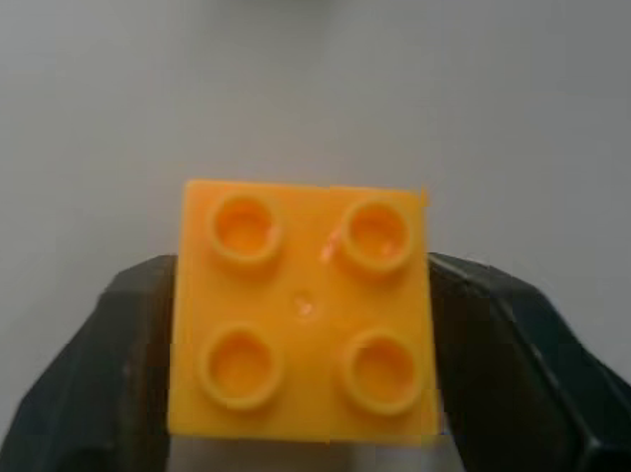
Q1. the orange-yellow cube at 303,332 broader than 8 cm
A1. No

